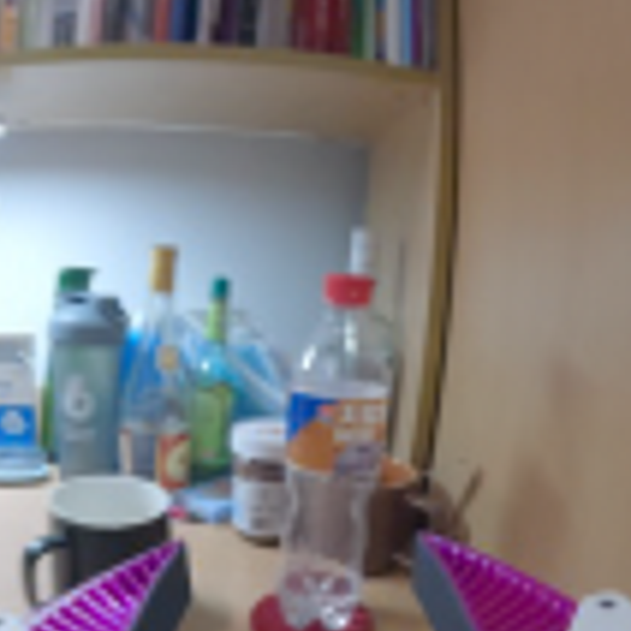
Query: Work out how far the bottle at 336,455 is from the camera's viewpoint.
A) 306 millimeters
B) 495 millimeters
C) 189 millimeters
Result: A
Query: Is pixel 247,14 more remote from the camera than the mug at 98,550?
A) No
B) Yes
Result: B
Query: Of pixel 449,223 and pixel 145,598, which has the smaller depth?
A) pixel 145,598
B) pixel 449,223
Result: A
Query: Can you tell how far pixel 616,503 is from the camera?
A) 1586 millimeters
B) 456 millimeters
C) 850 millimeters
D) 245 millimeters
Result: D
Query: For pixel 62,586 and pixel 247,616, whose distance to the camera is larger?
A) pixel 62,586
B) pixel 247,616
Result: B
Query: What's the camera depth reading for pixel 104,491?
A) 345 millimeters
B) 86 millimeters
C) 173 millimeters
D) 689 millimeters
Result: A
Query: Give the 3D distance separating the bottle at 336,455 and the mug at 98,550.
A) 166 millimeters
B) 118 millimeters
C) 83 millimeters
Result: A
